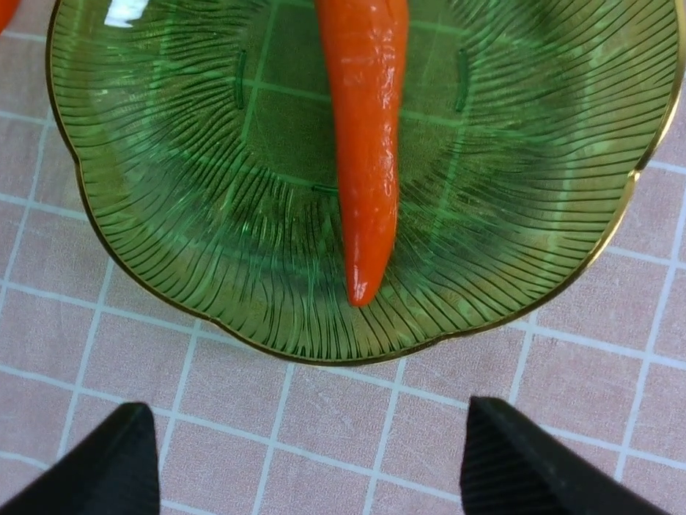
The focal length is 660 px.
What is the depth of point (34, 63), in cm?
33.0
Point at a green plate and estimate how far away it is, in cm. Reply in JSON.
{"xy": [169, 183], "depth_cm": 30.9}
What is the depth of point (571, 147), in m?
0.278
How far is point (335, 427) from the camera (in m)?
0.297
